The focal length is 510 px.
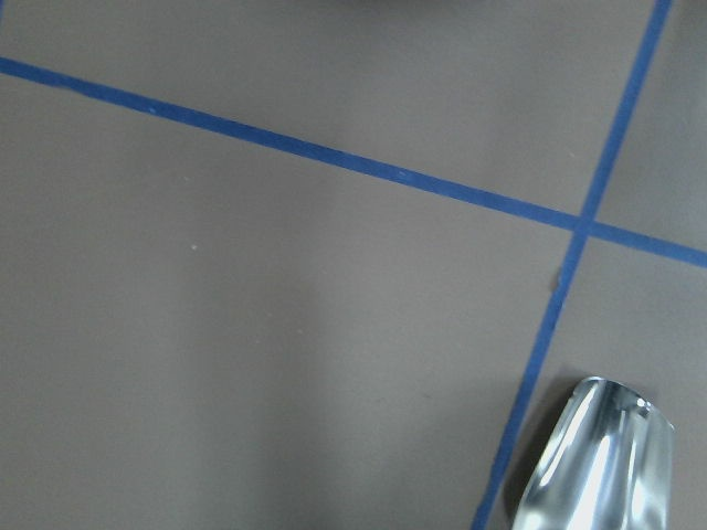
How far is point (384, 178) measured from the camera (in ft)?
1.076

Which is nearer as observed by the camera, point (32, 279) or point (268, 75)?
point (268, 75)

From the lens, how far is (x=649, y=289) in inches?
13.13

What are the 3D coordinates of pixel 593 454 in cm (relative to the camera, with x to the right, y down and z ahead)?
(15.3, 12.2, 32.7)

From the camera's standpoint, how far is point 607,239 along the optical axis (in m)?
0.330

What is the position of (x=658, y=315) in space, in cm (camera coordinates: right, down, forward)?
(20.0, 3.4, 33.6)

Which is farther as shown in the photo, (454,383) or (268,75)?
(454,383)

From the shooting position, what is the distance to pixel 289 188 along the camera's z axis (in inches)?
13.01

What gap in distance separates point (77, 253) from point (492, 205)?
0.274m

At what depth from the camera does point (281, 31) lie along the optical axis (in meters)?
0.318

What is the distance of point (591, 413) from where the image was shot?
12.95 inches

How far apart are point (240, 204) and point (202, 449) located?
172 millimetres

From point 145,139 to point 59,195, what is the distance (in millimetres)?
69

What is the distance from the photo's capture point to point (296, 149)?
1.073ft

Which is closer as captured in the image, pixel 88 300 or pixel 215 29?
pixel 215 29

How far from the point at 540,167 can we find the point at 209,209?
0.215 m

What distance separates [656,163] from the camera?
32.3 cm

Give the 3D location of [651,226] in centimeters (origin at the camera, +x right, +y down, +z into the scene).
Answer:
(19.1, -2.4, 32.8)

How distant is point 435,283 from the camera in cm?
33.6

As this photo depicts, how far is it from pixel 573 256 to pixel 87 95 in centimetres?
33.0

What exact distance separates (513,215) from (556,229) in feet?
0.096
